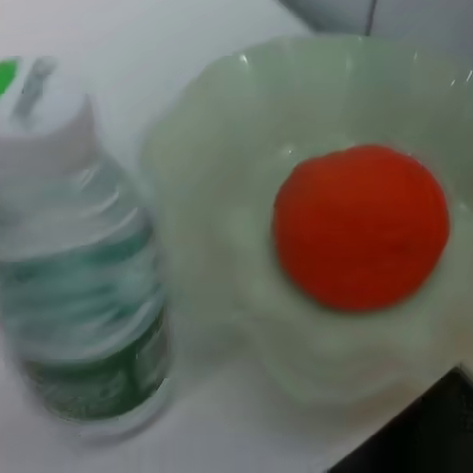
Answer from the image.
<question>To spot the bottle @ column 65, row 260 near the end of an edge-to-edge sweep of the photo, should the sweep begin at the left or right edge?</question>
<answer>Right.</answer>
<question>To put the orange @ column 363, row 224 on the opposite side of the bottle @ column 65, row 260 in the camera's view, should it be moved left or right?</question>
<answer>Left.</answer>
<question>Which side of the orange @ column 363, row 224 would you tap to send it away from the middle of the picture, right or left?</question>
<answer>Left.</answer>
